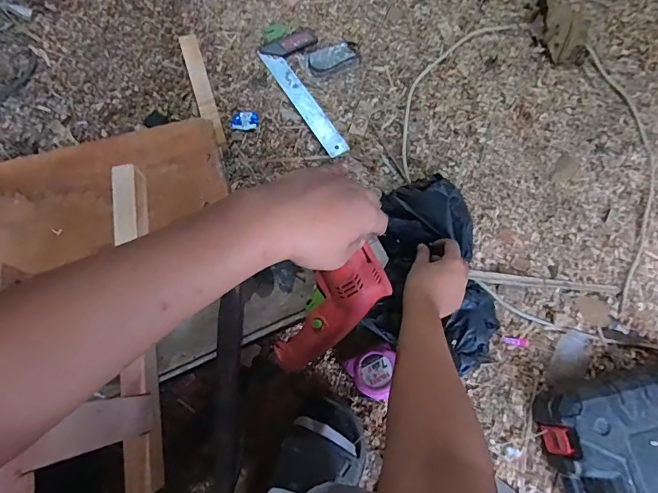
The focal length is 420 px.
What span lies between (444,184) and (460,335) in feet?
0.794

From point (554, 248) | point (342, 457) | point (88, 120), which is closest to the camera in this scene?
point (342, 457)

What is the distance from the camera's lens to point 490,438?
2.071 feet

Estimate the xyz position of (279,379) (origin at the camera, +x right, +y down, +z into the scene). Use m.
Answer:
(-0.079, 0.212, 0.667)

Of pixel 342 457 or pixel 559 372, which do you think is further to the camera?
pixel 559 372

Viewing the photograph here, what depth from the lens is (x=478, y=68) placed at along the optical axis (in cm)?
86.0

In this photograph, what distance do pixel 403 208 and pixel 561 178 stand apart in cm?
31.5

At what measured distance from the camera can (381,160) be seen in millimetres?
808

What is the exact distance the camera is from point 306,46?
0.901 metres

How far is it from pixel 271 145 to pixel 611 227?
2.064 feet

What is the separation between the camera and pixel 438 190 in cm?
68.2

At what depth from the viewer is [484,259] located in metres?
0.717

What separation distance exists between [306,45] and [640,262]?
30.01 inches

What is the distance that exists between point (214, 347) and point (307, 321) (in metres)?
0.123

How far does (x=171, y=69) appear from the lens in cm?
86.0

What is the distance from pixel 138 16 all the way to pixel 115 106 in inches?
8.92

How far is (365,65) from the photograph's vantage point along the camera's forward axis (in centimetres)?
89.4

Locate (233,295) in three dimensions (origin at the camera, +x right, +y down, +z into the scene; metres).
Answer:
(-0.120, 0.063, 0.527)

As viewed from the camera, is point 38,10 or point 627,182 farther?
point 38,10

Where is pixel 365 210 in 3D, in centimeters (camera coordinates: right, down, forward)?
(3.0, -3.0, 35.0)

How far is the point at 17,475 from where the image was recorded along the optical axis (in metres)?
0.263

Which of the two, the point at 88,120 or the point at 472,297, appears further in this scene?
the point at 88,120

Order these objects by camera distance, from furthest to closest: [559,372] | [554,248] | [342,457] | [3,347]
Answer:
[554,248] → [559,372] → [342,457] → [3,347]
